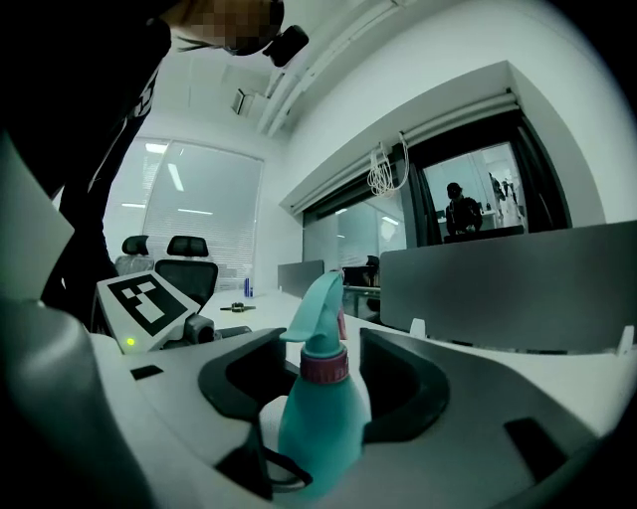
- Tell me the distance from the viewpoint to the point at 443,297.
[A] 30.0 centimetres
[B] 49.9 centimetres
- A
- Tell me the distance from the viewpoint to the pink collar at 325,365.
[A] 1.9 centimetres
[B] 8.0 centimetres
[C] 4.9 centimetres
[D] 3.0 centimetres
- B
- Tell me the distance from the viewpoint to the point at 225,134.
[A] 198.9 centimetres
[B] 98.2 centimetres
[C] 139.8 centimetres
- C
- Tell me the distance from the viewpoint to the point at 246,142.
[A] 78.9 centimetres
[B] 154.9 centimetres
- B
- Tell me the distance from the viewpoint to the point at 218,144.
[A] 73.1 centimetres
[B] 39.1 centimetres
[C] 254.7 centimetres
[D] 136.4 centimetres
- D
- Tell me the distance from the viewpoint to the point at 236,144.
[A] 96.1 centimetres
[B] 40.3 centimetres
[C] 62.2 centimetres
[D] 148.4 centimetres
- D
